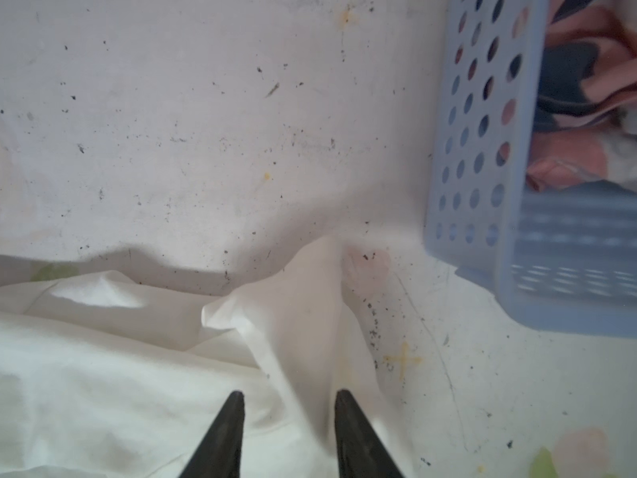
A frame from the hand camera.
Assuming the fingertips can cover 55 mm in a straight line, is the light blue perforated basket at (473, 144) too far for them to reach? Answer yes or no.
Answer:
Yes
To get to the light blue perforated basket at (473, 144) in this view, which way must the pink garment at (610, 83) slide, left or right?
Answer:
left
